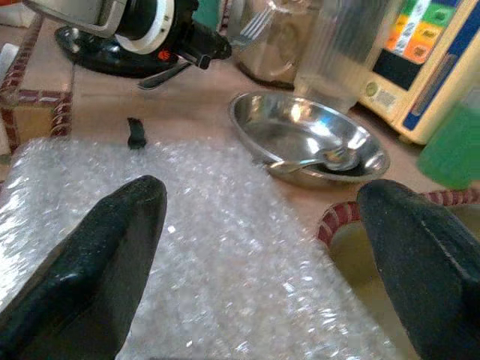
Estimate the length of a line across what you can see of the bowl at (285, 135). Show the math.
Physical size ≈ 15.1 cm
Edges: (229, 114), (384, 172)
Size in pixels = √((384 - 229)² + (172 - 114)²) = 165 px
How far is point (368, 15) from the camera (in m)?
0.361
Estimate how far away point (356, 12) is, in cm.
36.2
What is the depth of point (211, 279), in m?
0.150
